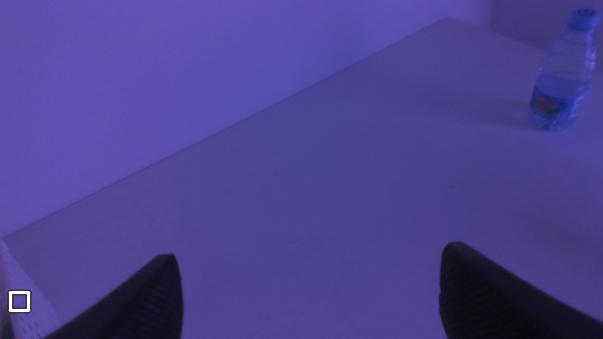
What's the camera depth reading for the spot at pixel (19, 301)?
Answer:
Roughly 368 mm from the viewpoint.
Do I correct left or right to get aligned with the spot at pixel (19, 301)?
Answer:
left
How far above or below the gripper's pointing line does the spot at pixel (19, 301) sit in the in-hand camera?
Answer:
About 167 mm down.
